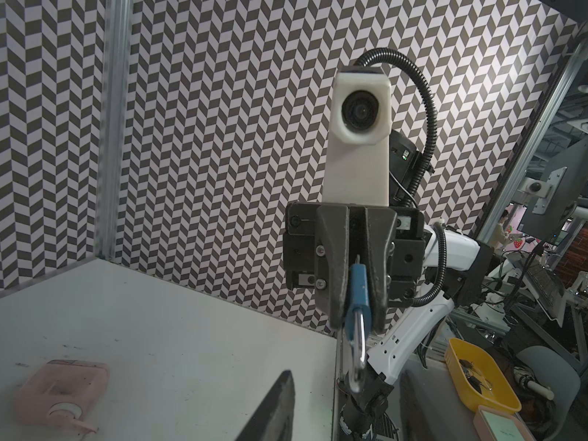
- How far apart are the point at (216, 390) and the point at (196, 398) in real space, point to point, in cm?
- Roughly 3.6 centimetres.
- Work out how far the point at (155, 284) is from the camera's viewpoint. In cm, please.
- Roughly 73.8 centimetres.
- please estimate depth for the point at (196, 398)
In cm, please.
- Roughly 47.7 centimetres.
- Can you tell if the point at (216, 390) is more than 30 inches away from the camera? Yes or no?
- No.
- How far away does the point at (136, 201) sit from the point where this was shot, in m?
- Roughly 0.798 metres.
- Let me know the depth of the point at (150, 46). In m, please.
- Roughly 0.692 metres.
